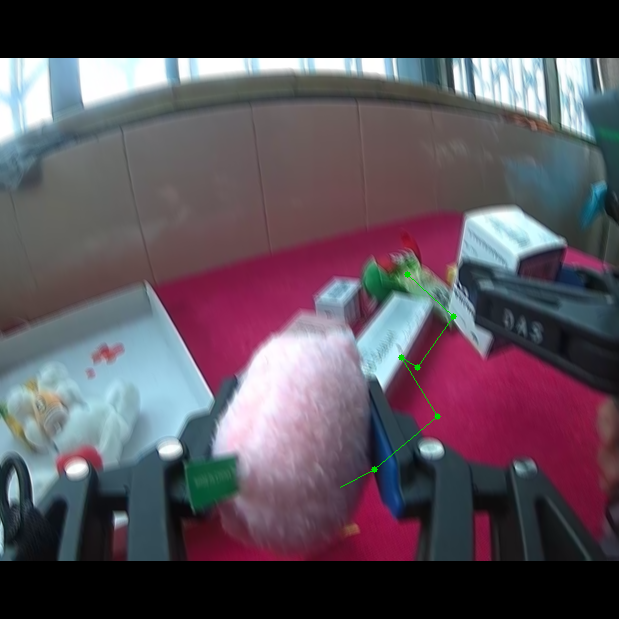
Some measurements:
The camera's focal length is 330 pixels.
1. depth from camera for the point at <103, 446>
Looks like 16.8 cm.
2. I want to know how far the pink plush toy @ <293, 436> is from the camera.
That's 7.7 cm.
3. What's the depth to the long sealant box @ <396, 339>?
It's roughly 26.0 cm from the lens.
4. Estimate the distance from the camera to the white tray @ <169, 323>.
29.2 cm, roughly.
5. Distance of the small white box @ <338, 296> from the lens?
That's 31.9 cm.
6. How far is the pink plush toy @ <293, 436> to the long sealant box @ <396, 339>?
19.8 cm or so.
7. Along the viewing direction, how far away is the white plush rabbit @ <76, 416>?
Roughly 17.2 cm.
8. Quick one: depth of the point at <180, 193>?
It's 43.5 cm away.
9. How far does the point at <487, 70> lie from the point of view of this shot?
About 86.9 cm from the camera.
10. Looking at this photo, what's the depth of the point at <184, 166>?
Approximately 42.2 cm.
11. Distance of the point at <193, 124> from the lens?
About 40.1 cm from the camera.
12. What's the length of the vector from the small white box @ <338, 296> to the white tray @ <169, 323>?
About 16.7 cm.
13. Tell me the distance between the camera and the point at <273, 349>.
It's about 10.4 cm away.
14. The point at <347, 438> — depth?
Looks like 8.4 cm.
